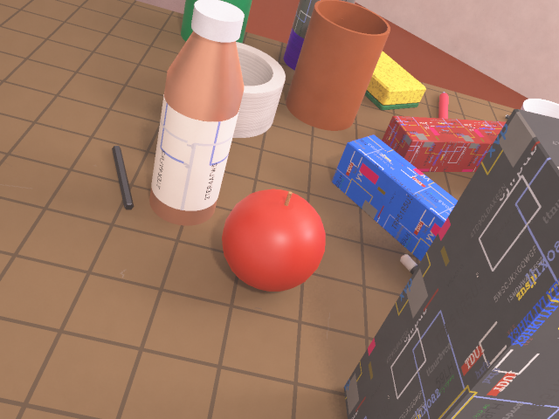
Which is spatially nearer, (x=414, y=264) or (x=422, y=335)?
(x=422, y=335)

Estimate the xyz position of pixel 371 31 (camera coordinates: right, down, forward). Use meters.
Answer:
(0.093, -0.179, 0.556)

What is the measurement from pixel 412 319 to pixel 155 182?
8.43 inches

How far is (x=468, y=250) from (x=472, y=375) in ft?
0.16

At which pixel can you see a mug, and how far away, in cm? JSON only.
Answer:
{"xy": [335, 64], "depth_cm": 51.7}

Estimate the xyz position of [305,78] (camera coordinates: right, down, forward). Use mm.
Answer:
(25, -129, 541)

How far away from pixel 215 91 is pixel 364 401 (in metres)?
0.20

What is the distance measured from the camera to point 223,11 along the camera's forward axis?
0.33 metres

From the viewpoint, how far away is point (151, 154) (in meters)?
0.46

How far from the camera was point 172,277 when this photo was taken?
368 mm

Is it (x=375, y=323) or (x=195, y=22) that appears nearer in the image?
(x=195, y=22)

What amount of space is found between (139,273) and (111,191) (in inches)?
3.27

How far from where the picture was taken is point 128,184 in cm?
42.0

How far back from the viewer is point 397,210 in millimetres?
448

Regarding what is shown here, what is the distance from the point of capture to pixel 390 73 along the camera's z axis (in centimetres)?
64.3

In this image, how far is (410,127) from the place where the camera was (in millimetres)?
532

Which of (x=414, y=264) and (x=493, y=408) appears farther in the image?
(x=414, y=264)

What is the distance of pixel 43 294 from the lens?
33.2cm
